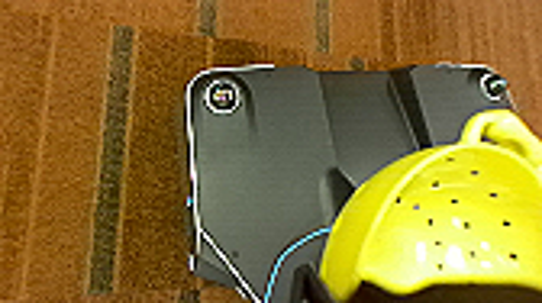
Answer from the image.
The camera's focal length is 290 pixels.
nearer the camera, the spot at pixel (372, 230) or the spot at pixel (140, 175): spot at pixel (372, 230)
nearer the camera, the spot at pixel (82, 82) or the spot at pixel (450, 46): spot at pixel (82, 82)
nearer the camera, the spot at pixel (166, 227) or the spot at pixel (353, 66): spot at pixel (166, 227)
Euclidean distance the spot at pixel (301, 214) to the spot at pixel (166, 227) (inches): 15
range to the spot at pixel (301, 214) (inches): 17
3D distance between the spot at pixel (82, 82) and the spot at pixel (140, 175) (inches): 10
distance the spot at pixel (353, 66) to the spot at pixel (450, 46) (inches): 15
